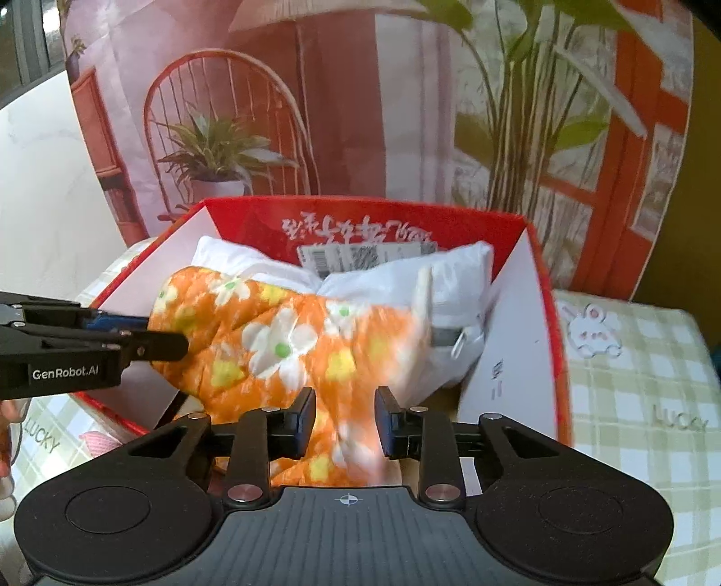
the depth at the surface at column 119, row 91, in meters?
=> Estimated at 0.492 m.
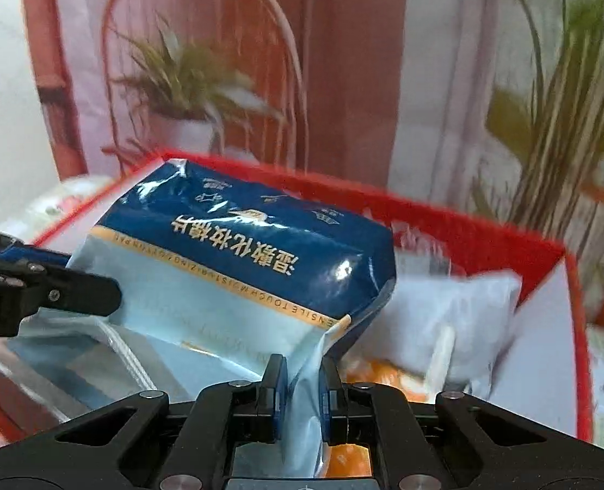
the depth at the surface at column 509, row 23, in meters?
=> Estimated at 0.294 m.
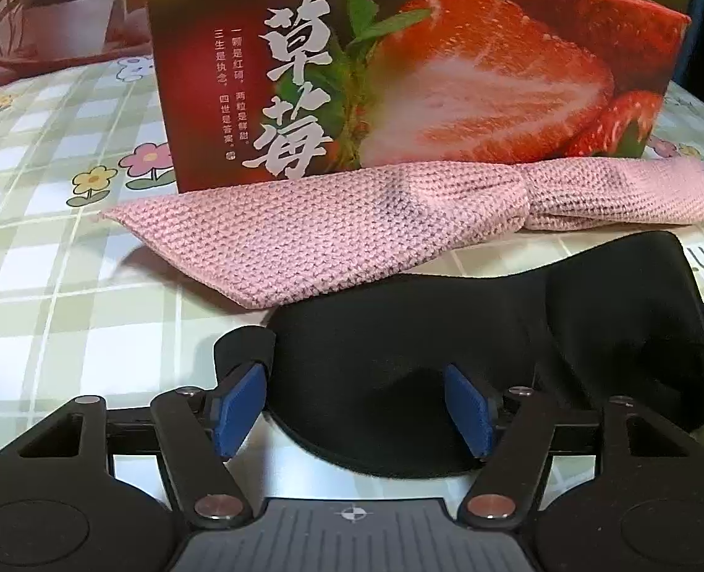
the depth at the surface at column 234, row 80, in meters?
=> Estimated at 0.168 m.
